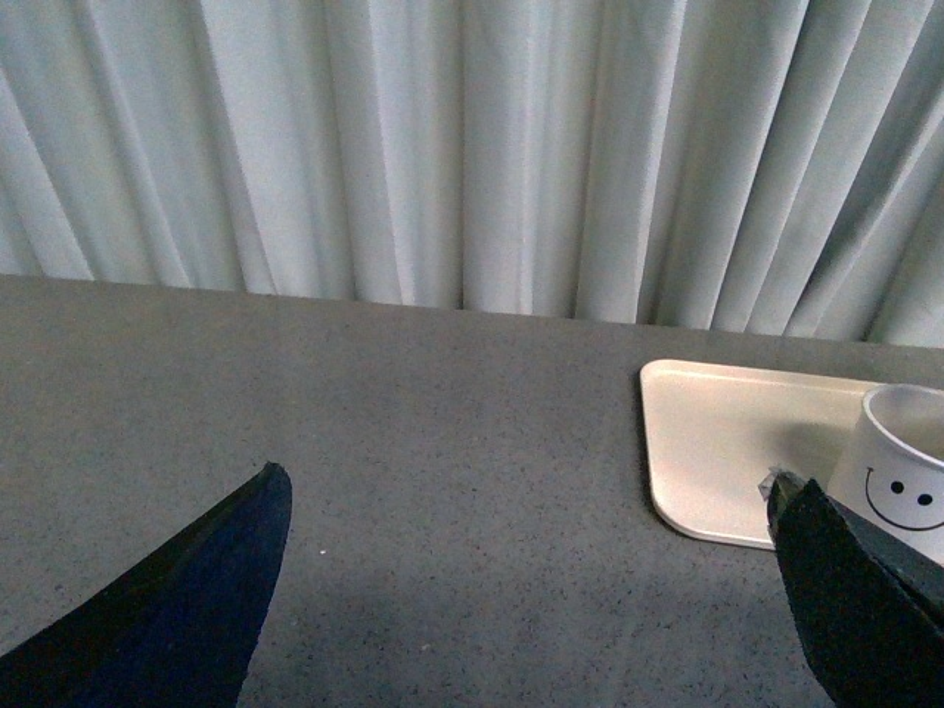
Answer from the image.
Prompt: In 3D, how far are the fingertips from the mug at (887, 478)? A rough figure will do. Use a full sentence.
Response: The mug at (887, 478) is located 368 millimeters from the end effector's fingertips.

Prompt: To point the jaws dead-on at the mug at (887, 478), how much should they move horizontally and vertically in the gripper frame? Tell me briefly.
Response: It's 252 millimeters right and 176 millimeters down.

